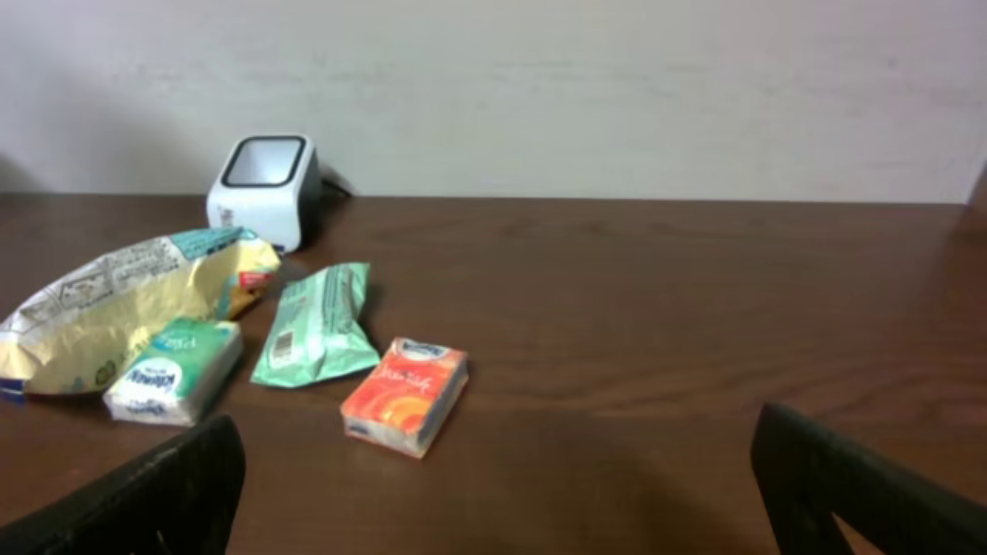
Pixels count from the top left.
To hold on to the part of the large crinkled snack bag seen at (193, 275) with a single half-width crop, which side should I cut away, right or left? Right
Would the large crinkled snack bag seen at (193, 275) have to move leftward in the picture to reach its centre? No
